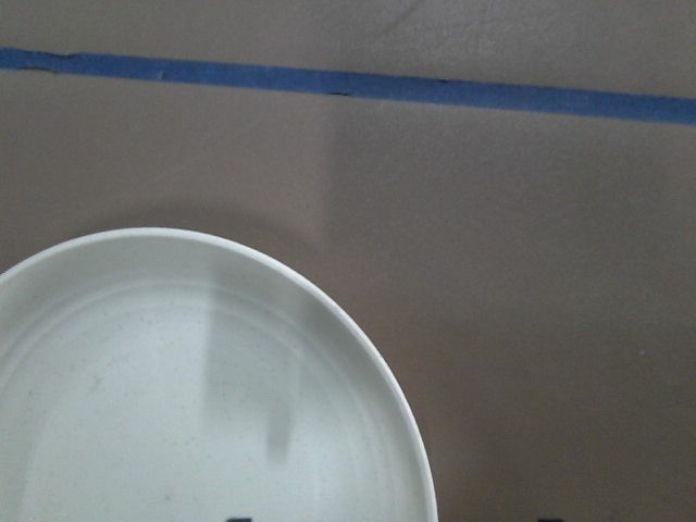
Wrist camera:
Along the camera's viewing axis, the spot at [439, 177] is 19.3 centimetres out.
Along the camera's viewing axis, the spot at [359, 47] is 19.9 centimetres out.
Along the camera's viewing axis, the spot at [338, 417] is 18.2 centimetres out.
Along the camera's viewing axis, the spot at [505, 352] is 18.7 centimetres out.
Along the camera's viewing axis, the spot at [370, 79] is 19.8 centimetres out.
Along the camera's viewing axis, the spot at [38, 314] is 18.7 centimetres out.
